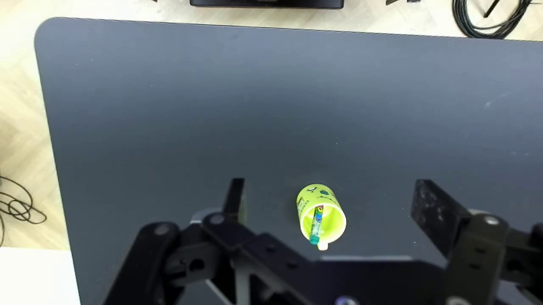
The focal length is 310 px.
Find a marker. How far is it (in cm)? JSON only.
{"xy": [317, 216], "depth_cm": 60.6}
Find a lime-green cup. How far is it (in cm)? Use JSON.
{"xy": [315, 196], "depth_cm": 61.8}
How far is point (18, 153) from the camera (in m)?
1.431
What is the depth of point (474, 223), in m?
0.115
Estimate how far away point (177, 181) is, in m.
0.658
